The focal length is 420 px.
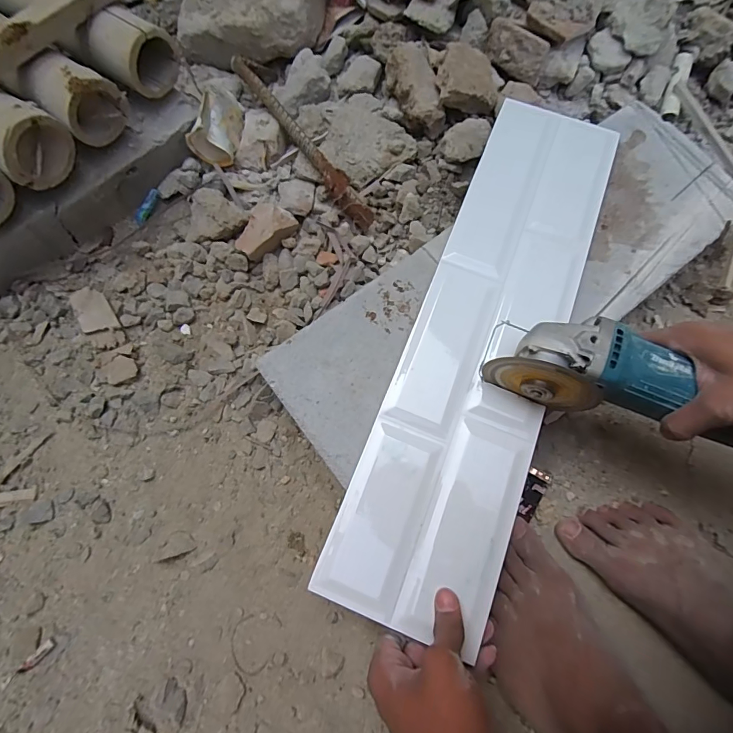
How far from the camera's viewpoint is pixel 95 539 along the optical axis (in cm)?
42.1

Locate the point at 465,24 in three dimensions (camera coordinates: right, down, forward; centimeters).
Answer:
(13.1, -45.7, 55.5)

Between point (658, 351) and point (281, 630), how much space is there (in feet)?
1.416

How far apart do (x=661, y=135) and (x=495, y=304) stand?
35.1 cm

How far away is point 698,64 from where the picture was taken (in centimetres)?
58.0

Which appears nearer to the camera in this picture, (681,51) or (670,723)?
(670,723)

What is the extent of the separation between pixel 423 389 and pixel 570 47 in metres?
0.516

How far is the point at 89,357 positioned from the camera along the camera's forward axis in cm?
49.5

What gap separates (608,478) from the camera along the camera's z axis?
0.488 metres

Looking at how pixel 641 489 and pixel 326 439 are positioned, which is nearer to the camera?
pixel 326 439

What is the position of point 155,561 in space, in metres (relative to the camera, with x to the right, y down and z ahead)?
(-0.208, 0.192, 0.414)

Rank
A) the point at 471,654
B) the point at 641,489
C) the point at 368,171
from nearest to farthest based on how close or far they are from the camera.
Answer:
the point at 471,654
the point at 641,489
the point at 368,171

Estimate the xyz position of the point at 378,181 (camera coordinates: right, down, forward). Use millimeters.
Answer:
(15, -247, 555)

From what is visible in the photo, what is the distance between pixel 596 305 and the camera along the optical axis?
0.463 metres

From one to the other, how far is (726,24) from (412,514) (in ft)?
2.634

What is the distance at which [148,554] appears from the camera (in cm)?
41.9

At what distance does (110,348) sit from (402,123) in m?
0.470

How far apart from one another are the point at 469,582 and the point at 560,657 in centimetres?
10.8

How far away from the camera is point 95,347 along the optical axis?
0.490 m

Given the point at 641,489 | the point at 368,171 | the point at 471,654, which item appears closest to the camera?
the point at 471,654

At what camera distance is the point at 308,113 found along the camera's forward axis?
0.569 m

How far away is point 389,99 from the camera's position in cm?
57.8
